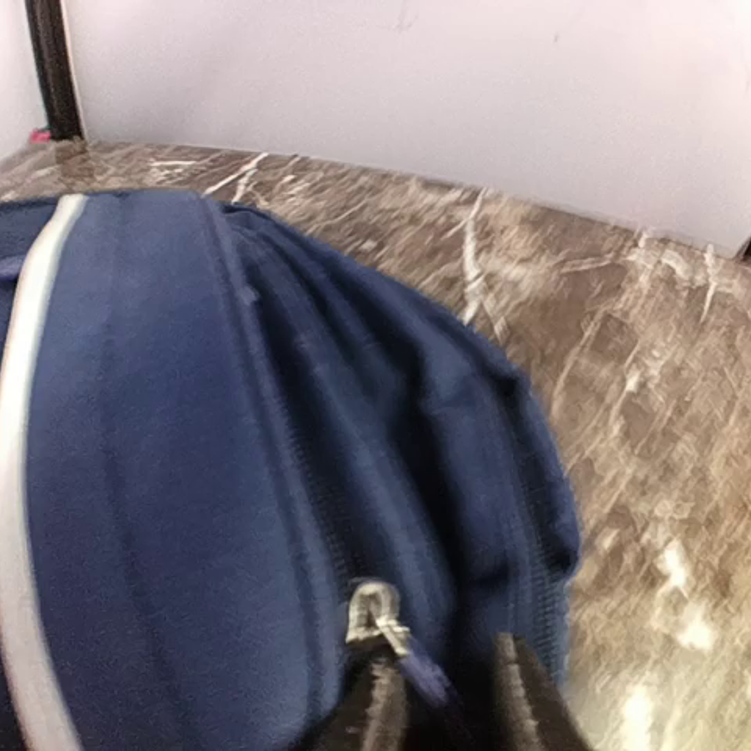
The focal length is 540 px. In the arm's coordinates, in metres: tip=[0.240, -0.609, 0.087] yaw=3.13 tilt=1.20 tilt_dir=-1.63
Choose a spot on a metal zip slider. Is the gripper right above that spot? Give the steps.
Metal zip slider: pixel (370, 614)
Where the gripper would land: (444, 674)
Gap right in the image ~ -0.015 m
Gap up in the image ~ 0.009 m
Image right, in the arm's axes = (cos(yaw), sin(yaw)) = (cos(3.13), sin(3.13)) = (-1.000, 0.012)
Image up, in the arm's axes = (-sin(yaw), cos(yaw)) = (-0.012, -1.000)
Move = gap right * image right + gap up * image up = -0.015 * (-1.000, 0.012) + 0.009 * (-0.012, -1.000) = (0.015, -0.009) m
Target = tip + move = (0.240, -0.609) + (0.015, -0.009) = (0.255, -0.618) m
Length of the move = sqrt(0.015**2 + (-0.009)**2) = 0.017 m
Lined up (within 0.02 m)? 0.017 < 0.02, so yes
